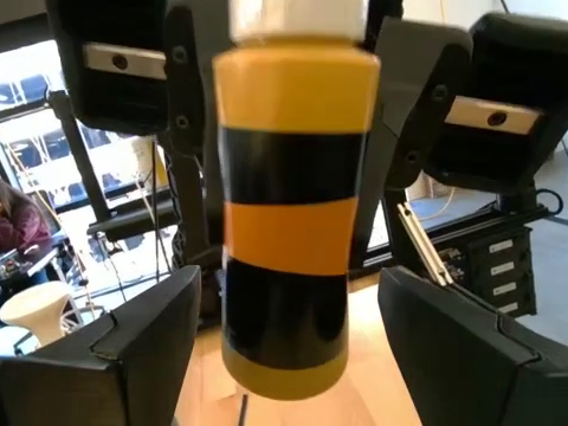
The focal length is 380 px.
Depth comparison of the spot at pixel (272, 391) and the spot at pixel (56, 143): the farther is the spot at pixel (56, 143).
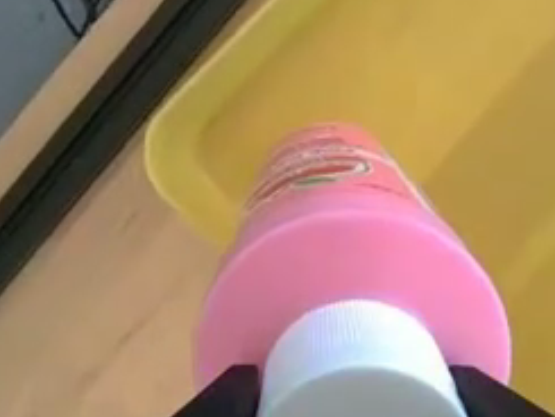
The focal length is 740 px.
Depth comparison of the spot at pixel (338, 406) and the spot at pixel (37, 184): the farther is the spot at pixel (37, 184).
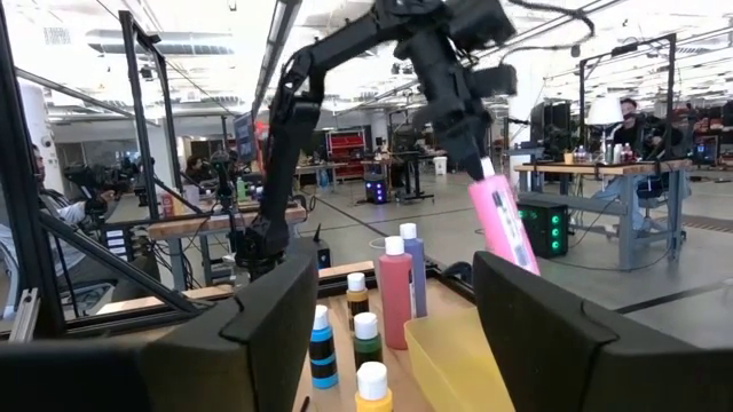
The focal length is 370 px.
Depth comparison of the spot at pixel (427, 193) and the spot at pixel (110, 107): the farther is the spot at pixel (427, 193).
